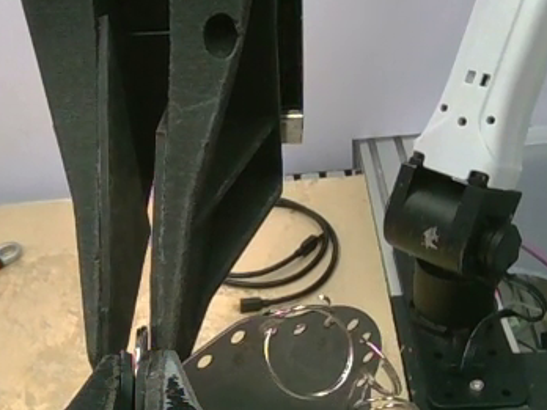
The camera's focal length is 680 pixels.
Taking depth into account, the point at (x=451, y=288) and the point at (x=2, y=245) are 0.477 m apart.
The point at (x=282, y=63) and the point at (x=536, y=68) are 0.336 m apart.
In this photo, of the point at (x=536, y=68) and the point at (x=82, y=208), the one closer to the camera is the point at (x=82, y=208).
From where the picture was taken, the point at (x=442, y=46) is about 0.770 m away.
By my estimate, the point at (x=451, y=288) is 0.520 m from the camera.
